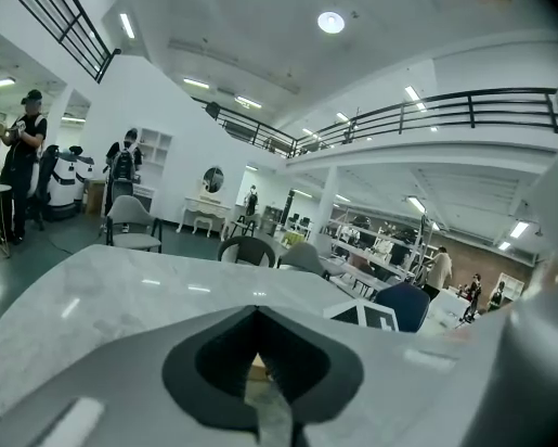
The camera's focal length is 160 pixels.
**Question:** How far does the camera sit from pixel (205, 250) in m? Reply in plain English.
**Answer:** 2.51 metres or so.

**Question:** How far is pixel (133, 91) to pixel (399, 242) in m? Reply in plain English.
**Answer:** roughly 5.44 metres

**Question:** How far does the camera sit from pixel (379, 272) in m? Reply in plain English.
**Answer:** The depth is 3.14 metres.

**Question:** Pixel (351, 283) — depth in m? Reply in plain English.
**Answer:** Looks like 3.92 metres.

**Question:** please estimate depth for pixel (399, 242)
(Unit: m) Reply in plain English.
**Answer:** It's 2.17 metres away.

**Question:** I need the actual distance from pixel (379, 272) to pixel (179, 165), not the on-screen one. (Unit: m) Reply in plain English.
**Answer:** I'd say 4.64 metres.

**Question:** What's the range from the camera to pixel (223, 183) in m? Reply in plain English.
**Answer:** About 3.43 metres from the camera.

**Question:** Checking: how far is pixel (179, 165) from my camera right now in m? Reply in plain English.
**Answer:** It's about 2.83 metres away.

